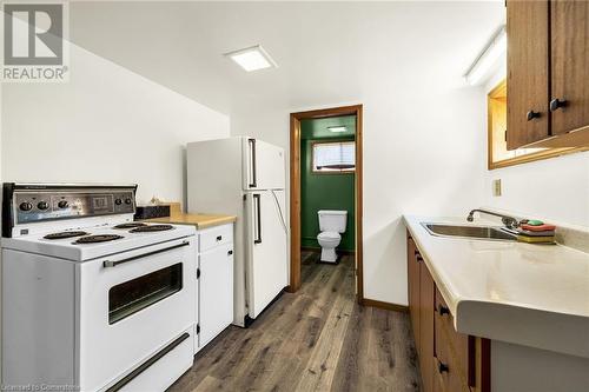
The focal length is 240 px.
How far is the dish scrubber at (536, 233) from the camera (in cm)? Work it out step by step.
Edges: (517, 232), (555, 233)
Physical size: about 18.2 cm
Apparent size = sqrt((555 - 517)^2 + (233 - 232)^2) = 38 px
Depth = focal length * physical size / apparent size = 240 * 18.2 / 38 = 114.9 cm
